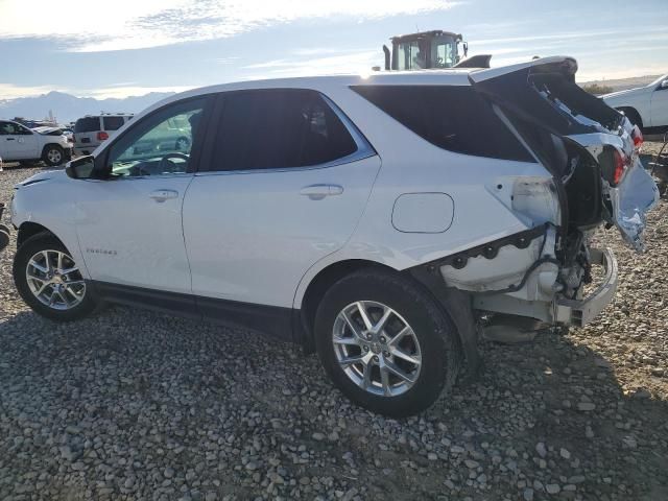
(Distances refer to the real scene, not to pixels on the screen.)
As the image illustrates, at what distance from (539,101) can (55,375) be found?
3422mm

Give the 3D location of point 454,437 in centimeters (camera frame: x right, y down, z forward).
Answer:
(64, 100, 286)

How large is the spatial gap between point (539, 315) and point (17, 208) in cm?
398

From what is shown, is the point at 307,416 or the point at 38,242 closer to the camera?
the point at 307,416

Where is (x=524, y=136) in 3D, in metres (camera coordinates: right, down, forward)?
(0.93, -0.56, 2.63)

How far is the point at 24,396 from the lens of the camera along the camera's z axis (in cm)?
334

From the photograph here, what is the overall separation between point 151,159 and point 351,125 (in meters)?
1.59

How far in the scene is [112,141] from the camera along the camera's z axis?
3854 millimetres

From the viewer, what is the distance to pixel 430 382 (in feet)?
9.26

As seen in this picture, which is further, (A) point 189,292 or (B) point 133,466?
(A) point 189,292

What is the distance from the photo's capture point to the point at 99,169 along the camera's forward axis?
12.7 ft

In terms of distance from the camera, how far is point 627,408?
3039 mm

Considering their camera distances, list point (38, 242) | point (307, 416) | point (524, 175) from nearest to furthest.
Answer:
point (524, 175)
point (307, 416)
point (38, 242)

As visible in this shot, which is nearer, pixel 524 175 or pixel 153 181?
pixel 524 175

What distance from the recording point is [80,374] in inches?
141

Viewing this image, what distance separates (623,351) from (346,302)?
2.08 meters

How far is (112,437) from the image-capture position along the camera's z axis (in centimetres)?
292

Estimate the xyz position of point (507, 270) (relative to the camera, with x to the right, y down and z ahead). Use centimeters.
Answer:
(84, 10, 259)

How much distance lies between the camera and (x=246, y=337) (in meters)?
4.08

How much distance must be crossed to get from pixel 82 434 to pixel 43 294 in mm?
1924

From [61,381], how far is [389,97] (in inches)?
108

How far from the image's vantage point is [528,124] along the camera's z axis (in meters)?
2.74

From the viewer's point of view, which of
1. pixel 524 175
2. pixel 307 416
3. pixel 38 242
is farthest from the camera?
pixel 38 242
